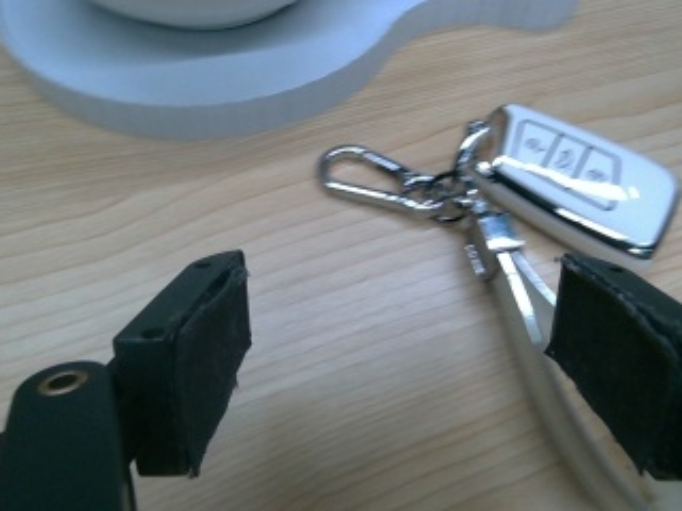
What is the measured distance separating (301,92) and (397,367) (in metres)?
0.103

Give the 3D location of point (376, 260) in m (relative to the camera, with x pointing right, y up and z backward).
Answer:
(0.011, -0.002, -0.145)

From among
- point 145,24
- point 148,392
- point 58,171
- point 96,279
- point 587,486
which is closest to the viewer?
point 148,392

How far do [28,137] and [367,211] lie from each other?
12.5cm

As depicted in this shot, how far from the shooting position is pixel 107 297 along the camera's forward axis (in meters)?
0.137

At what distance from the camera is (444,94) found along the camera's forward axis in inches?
7.30

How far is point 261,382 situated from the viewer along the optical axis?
125 mm

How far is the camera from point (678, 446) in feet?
0.213

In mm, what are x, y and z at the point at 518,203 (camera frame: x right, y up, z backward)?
(58, 17, -147)

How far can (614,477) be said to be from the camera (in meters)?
0.090

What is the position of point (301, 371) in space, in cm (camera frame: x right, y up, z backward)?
(-1.1, -3.2, -12.7)

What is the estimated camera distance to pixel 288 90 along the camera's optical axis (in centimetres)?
16.4

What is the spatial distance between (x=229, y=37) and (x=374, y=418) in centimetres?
15.0

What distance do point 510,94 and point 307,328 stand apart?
0.424 ft

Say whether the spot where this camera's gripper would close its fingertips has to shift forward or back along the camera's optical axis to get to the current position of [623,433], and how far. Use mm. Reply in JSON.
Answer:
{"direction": "back", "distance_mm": 39}

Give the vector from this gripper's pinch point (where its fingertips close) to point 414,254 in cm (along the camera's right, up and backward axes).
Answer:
(0.9, 0.7, -3.5)

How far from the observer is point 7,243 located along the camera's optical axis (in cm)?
14.5

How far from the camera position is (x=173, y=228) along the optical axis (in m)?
0.149

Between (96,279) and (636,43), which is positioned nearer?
(96,279)

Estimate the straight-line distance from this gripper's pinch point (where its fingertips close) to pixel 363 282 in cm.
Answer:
3.0

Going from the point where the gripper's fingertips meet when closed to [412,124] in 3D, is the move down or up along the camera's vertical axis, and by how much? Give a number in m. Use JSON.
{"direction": "up", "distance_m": 0.057}

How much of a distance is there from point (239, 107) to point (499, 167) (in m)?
0.091

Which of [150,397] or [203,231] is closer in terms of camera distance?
[150,397]

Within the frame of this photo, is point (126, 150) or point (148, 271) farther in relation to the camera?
point (126, 150)

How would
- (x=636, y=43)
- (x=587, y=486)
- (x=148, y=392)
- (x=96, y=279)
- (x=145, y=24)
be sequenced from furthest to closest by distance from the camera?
(x=636, y=43)
(x=145, y=24)
(x=96, y=279)
(x=587, y=486)
(x=148, y=392)

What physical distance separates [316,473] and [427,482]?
0.090 ft

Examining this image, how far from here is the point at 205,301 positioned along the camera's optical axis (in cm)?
7.7
